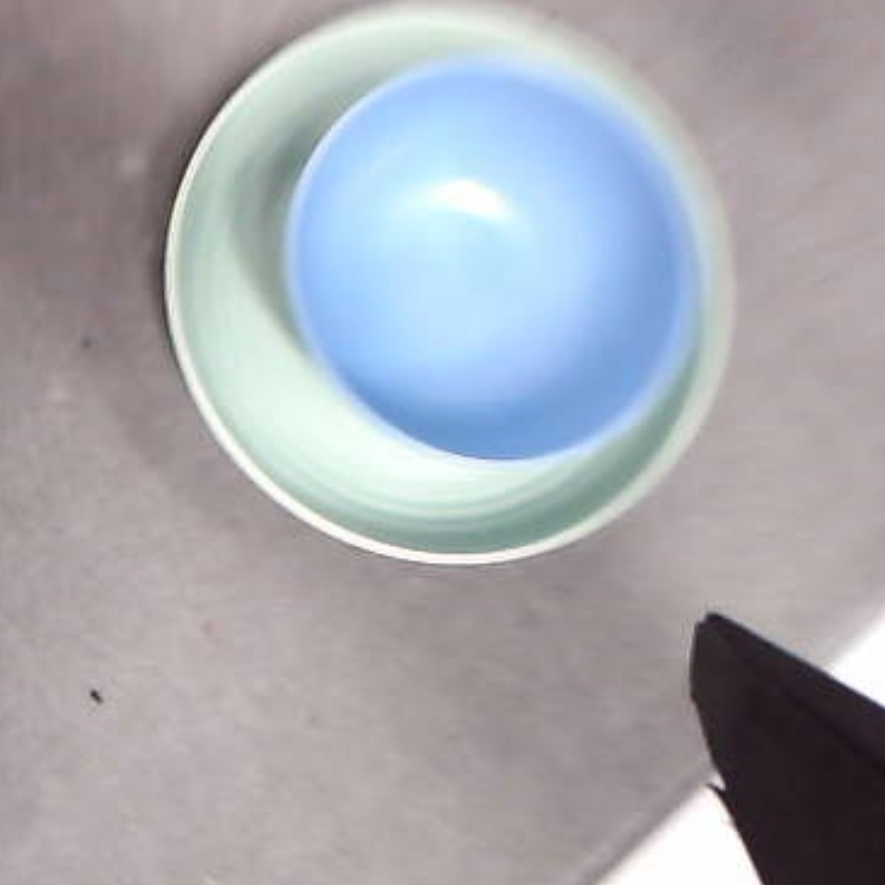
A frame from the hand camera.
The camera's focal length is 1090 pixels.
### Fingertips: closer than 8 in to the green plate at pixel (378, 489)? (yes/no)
no

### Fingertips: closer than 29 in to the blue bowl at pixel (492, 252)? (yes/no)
yes

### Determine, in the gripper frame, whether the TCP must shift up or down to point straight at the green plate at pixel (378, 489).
down

